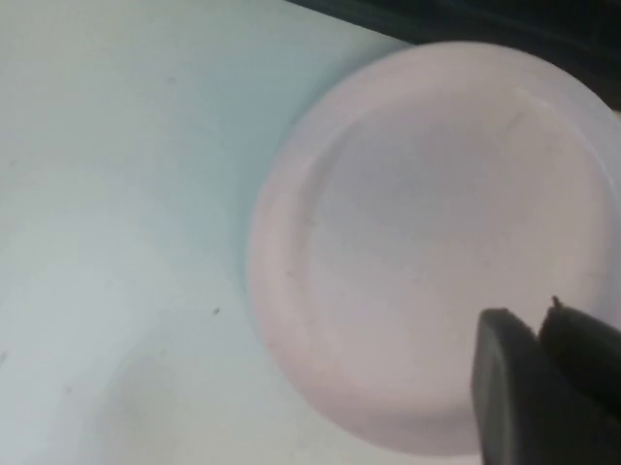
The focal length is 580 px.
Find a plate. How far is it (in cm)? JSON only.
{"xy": [442, 191], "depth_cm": 28.9}
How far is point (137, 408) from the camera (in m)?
0.351
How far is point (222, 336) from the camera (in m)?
0.335
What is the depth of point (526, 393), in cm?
8.1
